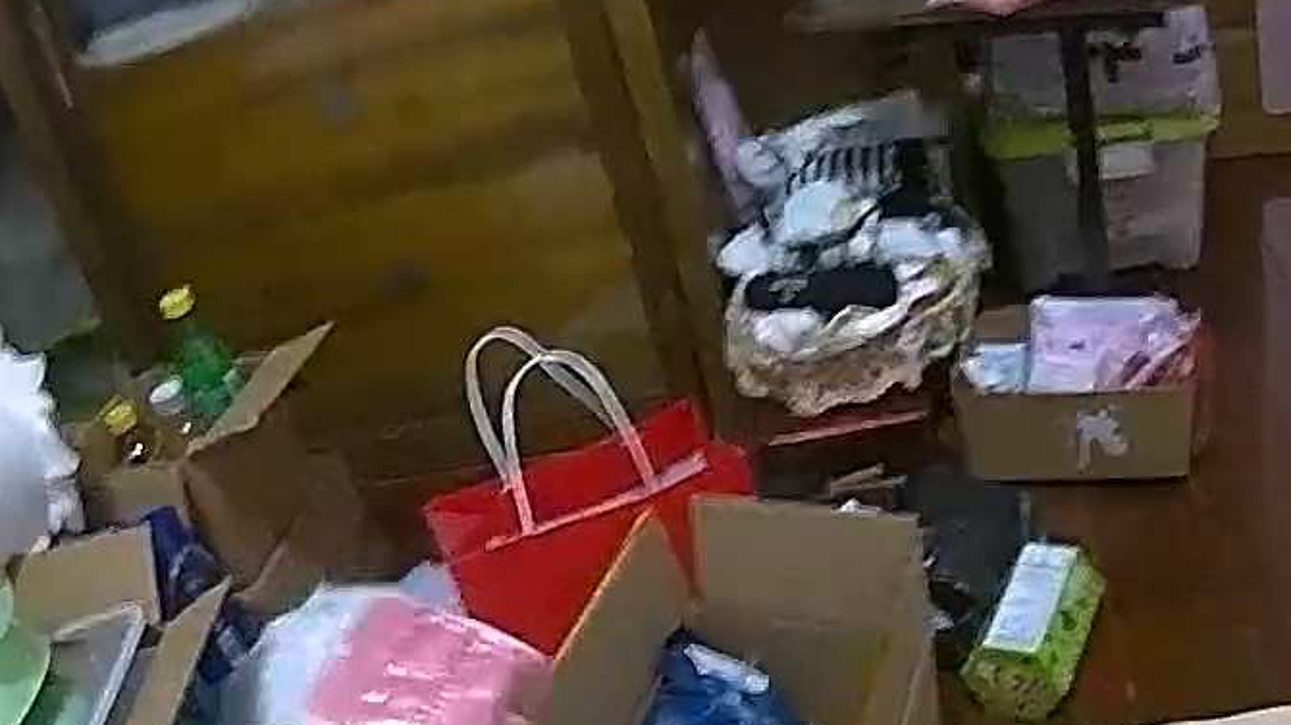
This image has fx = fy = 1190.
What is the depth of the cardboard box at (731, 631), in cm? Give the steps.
Real size ≈ 23.7 cm
Endpoints: (569, 639), (933, 622)
Apparent size = √((933 - 569)² + (639 - 622)²) = 364 px
Depth = focal length × real size / apparent size = 1190 × 23.7 / 364 = 77.5 cm
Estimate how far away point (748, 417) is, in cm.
121.9
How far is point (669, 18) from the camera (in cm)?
117.5
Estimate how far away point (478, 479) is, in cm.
148.3
